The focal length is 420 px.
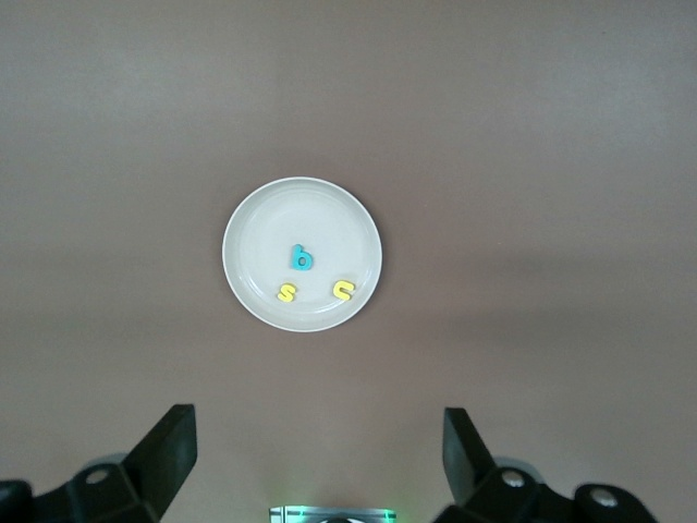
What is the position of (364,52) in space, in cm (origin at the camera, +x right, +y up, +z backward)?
(1.5, 24.5, -48.8)

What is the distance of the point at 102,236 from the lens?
54.8cm

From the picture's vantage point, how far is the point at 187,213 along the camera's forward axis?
53.9 centimetres

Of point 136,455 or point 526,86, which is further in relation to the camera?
point 526,86

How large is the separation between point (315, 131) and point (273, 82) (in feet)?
0.242

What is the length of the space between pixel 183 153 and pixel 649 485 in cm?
81.4

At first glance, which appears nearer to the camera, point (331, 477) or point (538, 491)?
point (538, 491)

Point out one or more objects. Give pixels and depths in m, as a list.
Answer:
- plate (263, 222): 0.534 m

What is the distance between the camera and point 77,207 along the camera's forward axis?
21.21 inches

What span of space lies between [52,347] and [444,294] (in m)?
0.552

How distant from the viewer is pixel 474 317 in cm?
56.7

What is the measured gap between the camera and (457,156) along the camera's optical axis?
0.516m

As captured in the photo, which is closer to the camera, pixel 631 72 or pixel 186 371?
pixel 631 72

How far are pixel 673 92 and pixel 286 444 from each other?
0.682 m

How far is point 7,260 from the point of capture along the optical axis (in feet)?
1.831

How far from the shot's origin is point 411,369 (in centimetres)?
58.8

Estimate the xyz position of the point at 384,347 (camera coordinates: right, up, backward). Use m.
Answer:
(0.046, -0.115, -0.580)

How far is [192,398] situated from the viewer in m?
0.607
